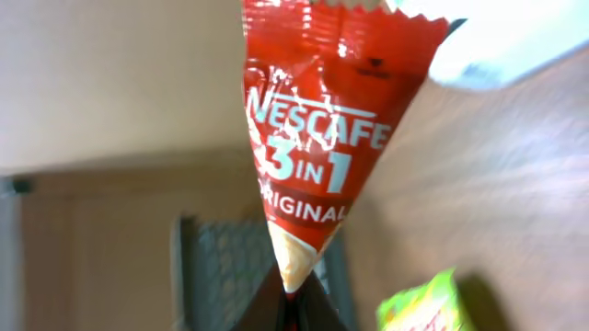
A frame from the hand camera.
Input: How far does pixel column 342, row 304 lie from the point of view of this shot?
Output: 512 mm
Input: How far off is pixel column 566, row 187 from whoever took this picture?
Output: 182 mm
Input: Looking at this photo, what's the depth of pixel column 85, row 224?
Output: 809 mm
Input: How far away does pixel column 511, row 53 sit from the point where this was shot?
Output: 174 mm
